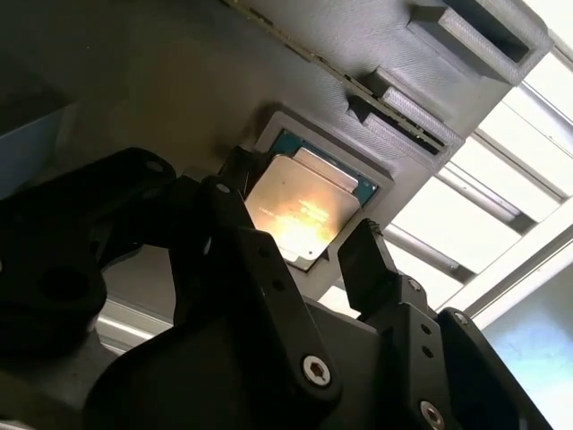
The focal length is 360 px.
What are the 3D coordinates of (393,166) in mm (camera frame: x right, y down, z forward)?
(46, -21, 152)

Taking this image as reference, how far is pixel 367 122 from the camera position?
120 millimetres

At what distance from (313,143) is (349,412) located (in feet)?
0.315

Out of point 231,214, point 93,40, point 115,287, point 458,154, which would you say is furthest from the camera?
point 115,287

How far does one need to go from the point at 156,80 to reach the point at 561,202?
0.195 meters

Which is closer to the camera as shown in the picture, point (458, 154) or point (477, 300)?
point (458, 154)

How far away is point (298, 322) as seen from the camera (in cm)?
7.2

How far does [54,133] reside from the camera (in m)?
0.140

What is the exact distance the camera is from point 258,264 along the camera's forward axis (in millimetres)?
82

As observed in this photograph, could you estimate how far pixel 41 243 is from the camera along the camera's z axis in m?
0.064

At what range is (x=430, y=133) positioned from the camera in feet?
0.400

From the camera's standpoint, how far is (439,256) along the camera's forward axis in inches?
7.49

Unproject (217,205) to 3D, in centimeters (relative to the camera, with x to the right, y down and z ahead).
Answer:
(-2.0, -0.2, 10.1)

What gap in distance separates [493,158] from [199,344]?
0.504 feet

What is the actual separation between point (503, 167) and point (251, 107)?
119 millimetres

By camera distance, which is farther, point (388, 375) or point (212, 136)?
point (212, 136)

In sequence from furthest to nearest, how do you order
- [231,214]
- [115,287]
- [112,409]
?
1. [115,287]
2. [231,214]
3. [112,409]

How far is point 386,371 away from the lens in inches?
3.15

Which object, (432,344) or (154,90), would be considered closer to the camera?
(432,344)

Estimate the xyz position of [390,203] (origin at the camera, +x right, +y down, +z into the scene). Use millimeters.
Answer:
(48, -5, 161)

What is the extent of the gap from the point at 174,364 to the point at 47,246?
0.032 metres

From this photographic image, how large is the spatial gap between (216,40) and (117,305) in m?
0.156

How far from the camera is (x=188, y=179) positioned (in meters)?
0.114
